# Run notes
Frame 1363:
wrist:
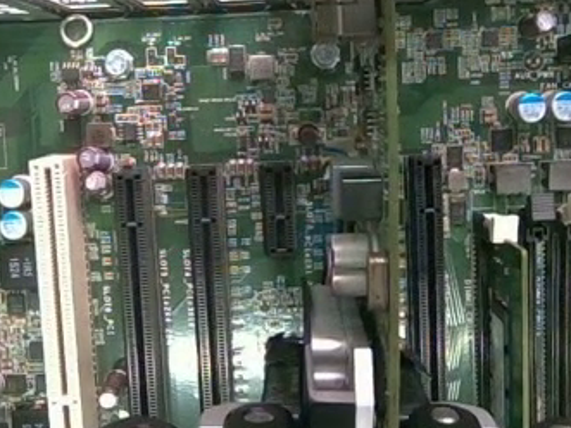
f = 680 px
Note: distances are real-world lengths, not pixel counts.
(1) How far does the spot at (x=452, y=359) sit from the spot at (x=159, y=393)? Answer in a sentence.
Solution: Going straight from the spot at (x=159, y=393) to the spot at (x=452, y=359) covers 8.6 centimetres.
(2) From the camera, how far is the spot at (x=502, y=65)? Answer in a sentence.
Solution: The distance from the camera to the spot at (x=502, y=65) is 18.8 centimetres.
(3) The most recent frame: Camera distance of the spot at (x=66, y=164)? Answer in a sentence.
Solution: From where the picture was taken, the spot at (x=66, y=164) is about 18.3 centimetres away.
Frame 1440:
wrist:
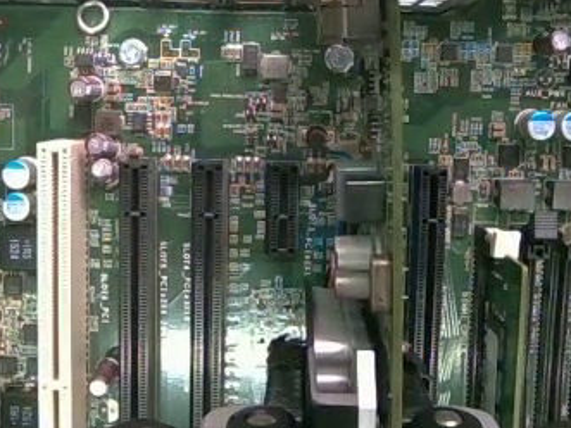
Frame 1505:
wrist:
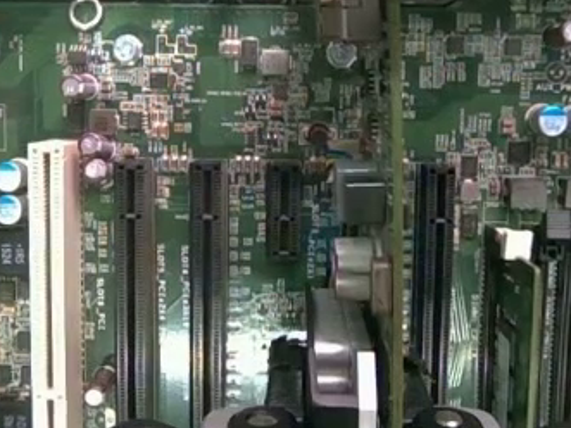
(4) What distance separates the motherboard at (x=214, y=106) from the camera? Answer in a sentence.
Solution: The photo places the motherboard at (x=214, y=106) at a depth of 18.4 centimetres.
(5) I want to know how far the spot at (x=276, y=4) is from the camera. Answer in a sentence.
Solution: The range from the camera to the spot at (x=276, y=4) is 17.9 centimetres.
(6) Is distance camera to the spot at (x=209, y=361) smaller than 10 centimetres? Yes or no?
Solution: No
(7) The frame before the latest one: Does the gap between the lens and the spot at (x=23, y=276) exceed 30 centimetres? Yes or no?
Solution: No
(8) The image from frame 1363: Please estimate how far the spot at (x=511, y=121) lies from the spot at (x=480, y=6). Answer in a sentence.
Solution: Measured in 3D, the distance from the spot at (x=511, y=121) to the spot at (x=480, y=6) is 3.4 centimetres.
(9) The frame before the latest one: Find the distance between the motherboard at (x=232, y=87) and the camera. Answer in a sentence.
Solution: The z-distance from the camera to the motherboard at (x=232, y=87) is 19.0 centimetres.
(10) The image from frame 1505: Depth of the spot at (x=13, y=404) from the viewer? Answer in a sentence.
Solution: As far as I can tell, the spot at (x=13, y=404) is 19.7 centimetres from the camera.
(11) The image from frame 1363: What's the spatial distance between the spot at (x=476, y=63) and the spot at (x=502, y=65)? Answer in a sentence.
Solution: A string stretched from the spot at (x=476, y=63) to the spot at (x=502, y=65) would measure 0.7 centimetres.
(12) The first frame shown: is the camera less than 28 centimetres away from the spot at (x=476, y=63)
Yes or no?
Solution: Yes
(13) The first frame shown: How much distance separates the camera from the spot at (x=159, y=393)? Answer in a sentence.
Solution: As far as I can tell, the spot at (x=159, y=393) is 20.2 centimetres from the camera.
